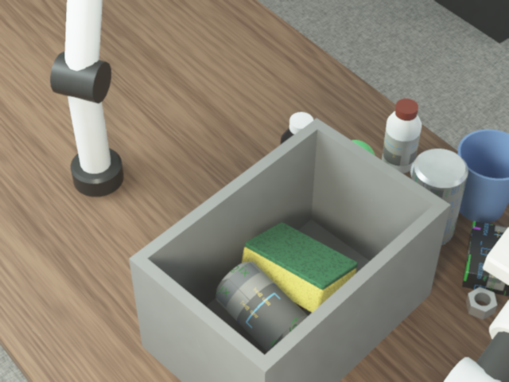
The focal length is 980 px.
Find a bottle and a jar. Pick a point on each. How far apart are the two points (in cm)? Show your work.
Bottle: pixel (402, 136), depth ~ 130.7 cm
Jar: pixel (258, 305), depth ~ 107.6 cm
Difference across the image ~ 27.6 cm
Depth difference = 130.7 - 107.6 = 23.1 cm
Distance = sqrt(difference across the image**2 + depth difference**2) = sqrt(27.6**2 + 23.1**2) = 36.0 cm
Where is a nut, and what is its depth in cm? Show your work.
Pixel: (479, 309)
Edges: (467, 297), (496, 309)
Size in pixels = sqrt((496 - 467)**2 + (309 - 297)**2) = 31 px
Real size ~ 3.7 cm
Distance from the camera = focal length * real size / size in pixels = 980 * 3.7 / 31 = 117.0 cm
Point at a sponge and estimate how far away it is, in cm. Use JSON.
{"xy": [299, 265], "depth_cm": 111.5}
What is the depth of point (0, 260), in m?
1.26
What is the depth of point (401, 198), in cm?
113.2
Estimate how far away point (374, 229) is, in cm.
120.7
